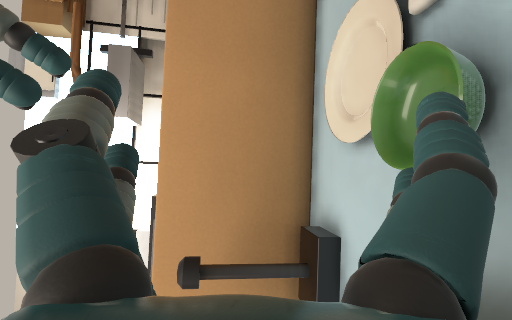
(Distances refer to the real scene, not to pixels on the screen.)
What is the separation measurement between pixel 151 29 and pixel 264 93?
3.102 meters

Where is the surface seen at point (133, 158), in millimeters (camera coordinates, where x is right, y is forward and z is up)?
(-59, 130, 1)

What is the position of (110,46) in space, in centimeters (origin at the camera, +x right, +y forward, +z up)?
(-119.6, 221.4, 93.3)

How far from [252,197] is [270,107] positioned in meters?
0.169

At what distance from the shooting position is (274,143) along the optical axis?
49.7cm

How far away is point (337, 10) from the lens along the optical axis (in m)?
0.433

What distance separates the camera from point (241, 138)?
488 mm

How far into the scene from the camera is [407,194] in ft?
0.213

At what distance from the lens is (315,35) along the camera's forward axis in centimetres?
51.9

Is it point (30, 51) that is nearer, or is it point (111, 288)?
point (111, 288)

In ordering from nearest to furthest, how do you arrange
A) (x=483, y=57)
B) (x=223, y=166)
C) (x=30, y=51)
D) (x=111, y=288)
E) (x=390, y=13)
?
(x=111, y=288), (x=30, y=51), (x=483, y=57), (x=390, y=13), (x=223, y=166)

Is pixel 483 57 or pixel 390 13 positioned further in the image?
pixel 390 13

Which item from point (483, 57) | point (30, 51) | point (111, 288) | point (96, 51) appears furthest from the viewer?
point (96, 51)

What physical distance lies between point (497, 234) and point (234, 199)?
1.194 ft

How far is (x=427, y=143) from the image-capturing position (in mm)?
84

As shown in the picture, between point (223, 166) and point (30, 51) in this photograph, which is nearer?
point (30, 51)

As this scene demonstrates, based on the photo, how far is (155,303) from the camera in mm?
39

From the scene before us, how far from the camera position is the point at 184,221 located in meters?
0.467

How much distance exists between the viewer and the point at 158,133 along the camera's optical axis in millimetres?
3157

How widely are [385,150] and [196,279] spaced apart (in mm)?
291

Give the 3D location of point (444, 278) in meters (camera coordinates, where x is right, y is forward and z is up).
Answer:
(0.031, 0.044, -0.020)

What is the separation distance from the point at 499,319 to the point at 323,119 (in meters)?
0.345

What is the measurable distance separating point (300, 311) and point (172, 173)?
45.5cm
